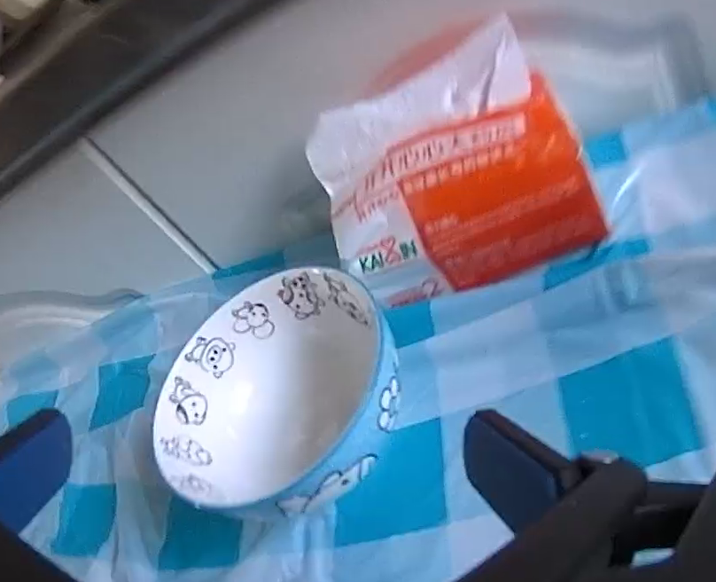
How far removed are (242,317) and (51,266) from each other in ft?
0.649

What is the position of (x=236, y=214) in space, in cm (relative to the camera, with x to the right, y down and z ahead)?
(-7.6, -4.8, 40.5)

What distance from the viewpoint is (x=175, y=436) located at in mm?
292

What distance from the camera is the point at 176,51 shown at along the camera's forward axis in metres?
0.316

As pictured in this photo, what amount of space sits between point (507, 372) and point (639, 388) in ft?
0.202

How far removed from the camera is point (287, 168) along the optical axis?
380 mm

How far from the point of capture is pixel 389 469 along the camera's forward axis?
28.8 cm

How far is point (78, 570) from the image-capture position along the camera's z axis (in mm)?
338

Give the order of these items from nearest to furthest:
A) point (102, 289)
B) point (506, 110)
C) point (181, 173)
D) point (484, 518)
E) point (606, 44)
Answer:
point (484, 518)
point (506, 110)
point (606, 44)
point (181, 173)
point (102, 289)

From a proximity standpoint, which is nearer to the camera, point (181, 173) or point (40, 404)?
point (181, 173)

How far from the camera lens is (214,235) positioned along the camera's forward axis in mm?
416

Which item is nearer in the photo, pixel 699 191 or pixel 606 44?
pixel 699 191

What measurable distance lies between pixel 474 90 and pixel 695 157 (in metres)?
0.120

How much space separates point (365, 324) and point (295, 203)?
0.415ft

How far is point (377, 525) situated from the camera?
274 mm

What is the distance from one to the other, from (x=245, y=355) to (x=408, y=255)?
0.314ft

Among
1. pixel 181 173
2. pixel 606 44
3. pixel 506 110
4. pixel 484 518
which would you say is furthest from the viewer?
pixel 181 173

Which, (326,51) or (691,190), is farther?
(326,51)

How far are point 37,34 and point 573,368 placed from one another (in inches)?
14.81

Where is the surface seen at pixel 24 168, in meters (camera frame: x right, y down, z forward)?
(-0.205, -0.076, 0.367)

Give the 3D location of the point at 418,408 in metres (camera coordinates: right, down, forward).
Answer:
(0.028, 0.054, 0.300)

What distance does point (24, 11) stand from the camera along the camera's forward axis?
41.3cm

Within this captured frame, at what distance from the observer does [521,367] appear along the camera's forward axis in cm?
28.6
